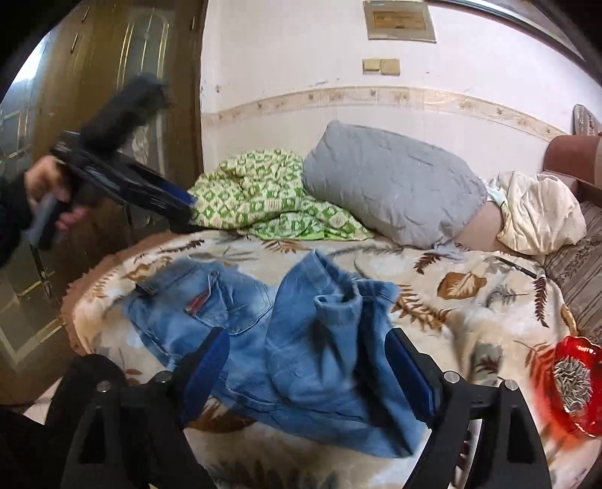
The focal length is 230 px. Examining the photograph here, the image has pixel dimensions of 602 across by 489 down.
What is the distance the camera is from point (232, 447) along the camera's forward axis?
0.173 metres

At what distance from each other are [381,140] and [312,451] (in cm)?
82.8

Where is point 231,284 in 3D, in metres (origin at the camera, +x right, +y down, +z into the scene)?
(-0.108, 0.028, 0.329)

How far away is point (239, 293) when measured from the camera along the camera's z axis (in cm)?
31.2

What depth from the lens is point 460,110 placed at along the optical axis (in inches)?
25.99

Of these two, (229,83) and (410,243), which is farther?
(229,83)

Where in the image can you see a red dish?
(576, 388)

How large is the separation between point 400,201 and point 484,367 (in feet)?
1.577

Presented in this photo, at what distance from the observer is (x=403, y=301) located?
38.3 cm

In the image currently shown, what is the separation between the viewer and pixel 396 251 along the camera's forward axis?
580 mm

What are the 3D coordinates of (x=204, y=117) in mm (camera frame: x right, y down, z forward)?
(-618, -909, 1113)

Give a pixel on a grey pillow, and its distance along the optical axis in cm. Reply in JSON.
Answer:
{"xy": [388, 188], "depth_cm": 59.6}

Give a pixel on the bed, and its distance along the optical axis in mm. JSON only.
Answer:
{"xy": [470, 297], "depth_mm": 372}

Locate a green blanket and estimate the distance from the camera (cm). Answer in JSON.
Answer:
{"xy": [263, 192], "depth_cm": 68.3}

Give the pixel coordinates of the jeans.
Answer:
(286,339)

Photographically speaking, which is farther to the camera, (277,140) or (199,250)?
(277,140)

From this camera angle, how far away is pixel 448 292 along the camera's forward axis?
40.3 centimetres

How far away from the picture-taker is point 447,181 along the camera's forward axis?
551mm

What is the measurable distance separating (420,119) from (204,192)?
3.071 ft

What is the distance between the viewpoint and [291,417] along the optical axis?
0.196 metres

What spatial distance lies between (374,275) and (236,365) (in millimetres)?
342

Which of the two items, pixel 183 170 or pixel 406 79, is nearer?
pixel 406 79
